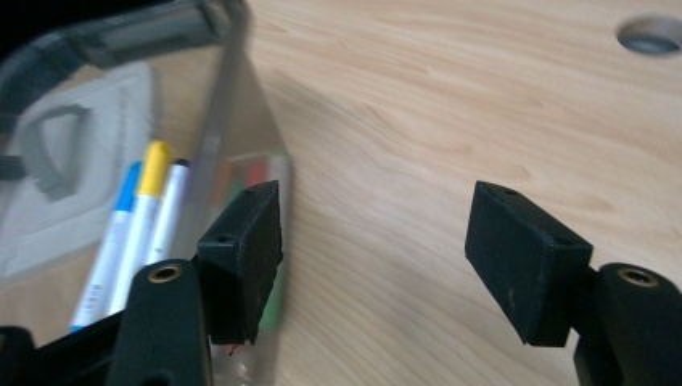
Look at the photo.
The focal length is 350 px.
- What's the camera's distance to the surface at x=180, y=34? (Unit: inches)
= 8.6
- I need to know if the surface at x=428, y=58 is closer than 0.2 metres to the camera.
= nope
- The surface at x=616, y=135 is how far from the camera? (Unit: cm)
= 23.6
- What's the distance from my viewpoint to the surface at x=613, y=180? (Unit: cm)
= 22.1
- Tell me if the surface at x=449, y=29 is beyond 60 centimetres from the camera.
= nope
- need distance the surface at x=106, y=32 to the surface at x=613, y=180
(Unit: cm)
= 33.5
